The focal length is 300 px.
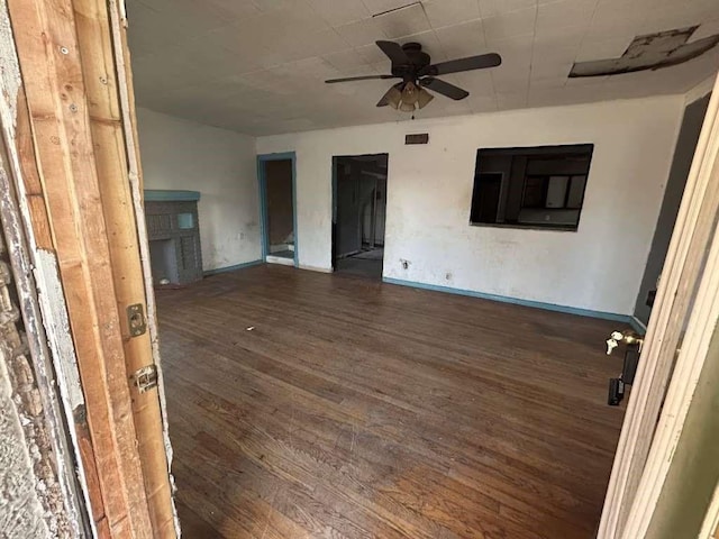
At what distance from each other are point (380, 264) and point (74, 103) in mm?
5865

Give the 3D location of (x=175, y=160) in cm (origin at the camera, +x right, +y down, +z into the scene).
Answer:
(-272, -162, 448)

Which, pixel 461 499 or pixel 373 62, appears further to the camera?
pixel 373 62

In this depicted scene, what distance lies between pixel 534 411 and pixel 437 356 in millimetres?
848

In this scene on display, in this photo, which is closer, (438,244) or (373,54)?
(373,54)

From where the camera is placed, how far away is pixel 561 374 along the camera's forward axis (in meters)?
2.46

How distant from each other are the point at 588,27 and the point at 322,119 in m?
3.22

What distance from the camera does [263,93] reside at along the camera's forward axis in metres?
3.33

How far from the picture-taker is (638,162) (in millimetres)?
3262

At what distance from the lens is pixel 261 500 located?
54.4 inches

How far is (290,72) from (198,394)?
2767mm

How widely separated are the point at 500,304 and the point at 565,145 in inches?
81.5

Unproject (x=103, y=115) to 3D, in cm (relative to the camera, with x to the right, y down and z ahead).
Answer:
(-49, -30, 58)

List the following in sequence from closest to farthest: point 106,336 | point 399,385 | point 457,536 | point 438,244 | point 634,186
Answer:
point 106,336 < point 457,536 < point 399,385 < point 634,186 < point 438,244

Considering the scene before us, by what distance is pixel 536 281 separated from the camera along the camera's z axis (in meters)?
3.95

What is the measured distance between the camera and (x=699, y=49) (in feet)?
7.12

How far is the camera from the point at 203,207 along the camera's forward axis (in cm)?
499

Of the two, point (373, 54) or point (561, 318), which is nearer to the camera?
point (373, 54)

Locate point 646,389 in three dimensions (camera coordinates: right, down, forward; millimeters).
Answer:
(606, 253, 639)

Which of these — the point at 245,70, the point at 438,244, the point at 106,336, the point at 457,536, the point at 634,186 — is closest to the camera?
the point at 106,336

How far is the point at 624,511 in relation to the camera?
713 millimetres

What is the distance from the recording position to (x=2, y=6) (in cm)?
46

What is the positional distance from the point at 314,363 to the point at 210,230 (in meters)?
3.68
